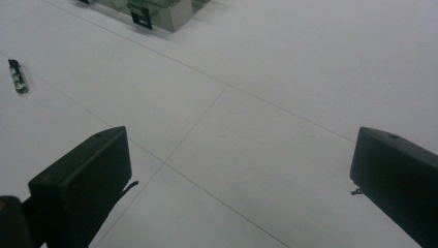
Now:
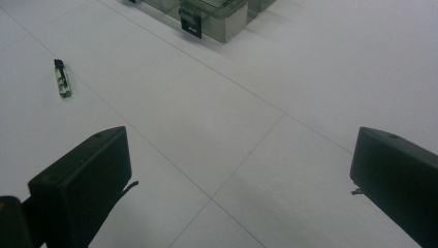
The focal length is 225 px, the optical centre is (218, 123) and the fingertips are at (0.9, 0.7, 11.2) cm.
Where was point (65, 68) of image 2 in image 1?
[21, 67]
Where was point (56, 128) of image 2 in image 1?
[14, 122]
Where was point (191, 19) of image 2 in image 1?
[139, 11]
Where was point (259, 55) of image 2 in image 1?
[206, 39]
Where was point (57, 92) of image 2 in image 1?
[13, 88]
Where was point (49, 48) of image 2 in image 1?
[3, 49]
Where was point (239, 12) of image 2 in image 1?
[183, 2]
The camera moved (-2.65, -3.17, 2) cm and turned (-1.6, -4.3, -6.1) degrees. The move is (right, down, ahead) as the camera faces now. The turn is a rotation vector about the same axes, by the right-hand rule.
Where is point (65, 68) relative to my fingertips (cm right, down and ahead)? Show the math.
In image 1: (21, 67)
Lens distortion: small
Without the rotation = (21, 67) rotated by (1.6, 4.3, 6.1) degrees = (54, 45)
Parallax in y = 45 - 68 = -23 px
Pixels from centre = 45 - 123 = -78 px
Depth = (focal length · move down - pixels from centre · move ahead) / parallax = (225 · (-3.17) - (-78) · 2) / (-23) = (-713.25 - (-156)) / (-23) = -557.25 / (-23) = 24.2 cm
Right of the camera ≈ -16.6 cm
Down from the camera ≈ -6.0 cm
Offset = (right, down, depth) - fingertips = (-16.6, -6.0, 24.2) - (0.9, 0.7, 11.2) = (-17.5, -6.7, 13.0) cm
If I closed now, would that point be between the fingertips? no
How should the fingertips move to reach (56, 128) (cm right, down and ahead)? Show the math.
In image 1: (14, 122)
Lens distortion: small
Without the rotation = (14, 122) rotated by (1.6, 4.3, 6.1) degrees = (44, 96)
Parallax in y = 96 - 128 = -32 px
Pixels from centre = 96 - 123 = -27 px
Depth = (focal length · move down - pixels from centre · move ahead) / parallax = (225 · (-3.17) - (-27) · 2) / (-32) = (-713.25 - (-54)) / (-32) = -659.25 / (-32) = 20.6 cm
Right of the camera ≈ -15.0 cm
Down from the camera ≈ 0.5 cm
Offset = (right, down, depth) - fingertips = (-15.0, 0.5, 20.6) - (0.9, 0.7, 11.2) = (-15.9, -0.2, 9.4) cm
If I closed now, would that point be between the fingertips? no
